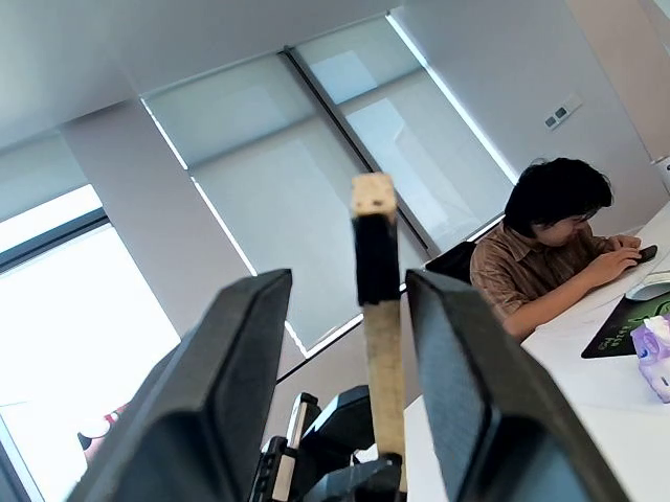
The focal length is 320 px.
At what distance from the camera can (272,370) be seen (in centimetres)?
8.3

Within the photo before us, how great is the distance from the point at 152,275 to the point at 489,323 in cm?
194.4

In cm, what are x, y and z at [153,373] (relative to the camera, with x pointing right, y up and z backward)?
(-3.6, -2.1, -6.1)

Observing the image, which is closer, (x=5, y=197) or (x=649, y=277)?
(x=649, y=277)

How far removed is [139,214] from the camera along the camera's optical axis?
1775 mm

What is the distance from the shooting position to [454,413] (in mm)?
68

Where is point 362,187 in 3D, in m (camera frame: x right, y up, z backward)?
(0.007, 0.023, -0.091)

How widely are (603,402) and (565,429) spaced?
0.617 m

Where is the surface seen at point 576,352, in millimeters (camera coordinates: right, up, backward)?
(498, -181, -669)

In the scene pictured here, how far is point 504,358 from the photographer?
0.204 ft

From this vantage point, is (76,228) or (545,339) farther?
(76,228)

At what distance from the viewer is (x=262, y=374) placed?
7.6cm

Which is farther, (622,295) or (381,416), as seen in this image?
(622,295)

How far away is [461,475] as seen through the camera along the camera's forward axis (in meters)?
0.066

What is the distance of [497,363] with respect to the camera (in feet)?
0.200

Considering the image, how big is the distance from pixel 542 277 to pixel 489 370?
1170 mm

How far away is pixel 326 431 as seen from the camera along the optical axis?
217 mm

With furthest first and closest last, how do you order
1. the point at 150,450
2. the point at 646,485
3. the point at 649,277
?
the point at 649,277, the point at 646,485, the point at 150,450

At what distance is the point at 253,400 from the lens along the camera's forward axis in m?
0.072

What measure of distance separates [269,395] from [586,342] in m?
0.820

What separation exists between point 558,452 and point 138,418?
67 mm

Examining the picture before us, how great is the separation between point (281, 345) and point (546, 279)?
117.6cm

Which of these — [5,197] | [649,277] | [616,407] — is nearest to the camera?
[616,407]
